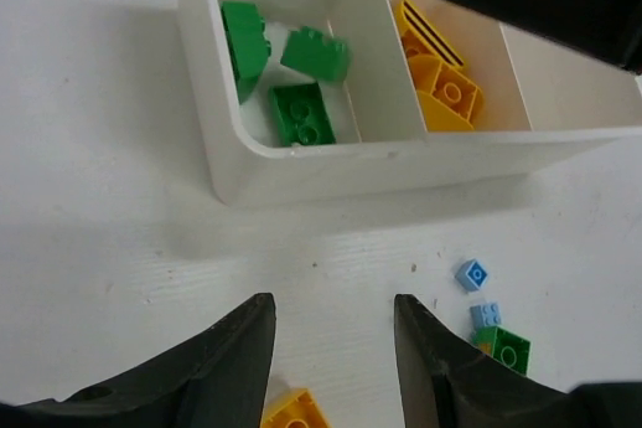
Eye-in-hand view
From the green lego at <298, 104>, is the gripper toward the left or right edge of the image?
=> right
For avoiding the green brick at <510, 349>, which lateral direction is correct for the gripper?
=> left
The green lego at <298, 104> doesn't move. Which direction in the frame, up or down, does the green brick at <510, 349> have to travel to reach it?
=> up
